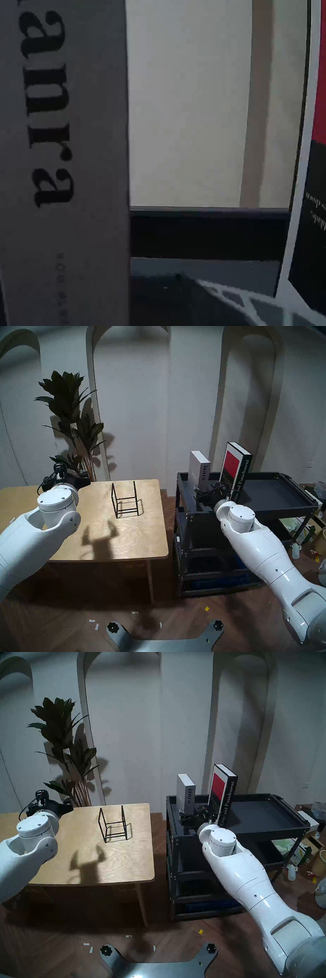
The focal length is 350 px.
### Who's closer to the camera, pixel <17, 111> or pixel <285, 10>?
pixel <17, 111>

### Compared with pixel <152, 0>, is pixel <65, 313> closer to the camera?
yes

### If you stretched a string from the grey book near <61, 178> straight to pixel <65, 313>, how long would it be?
roughly 5.1 centimetres

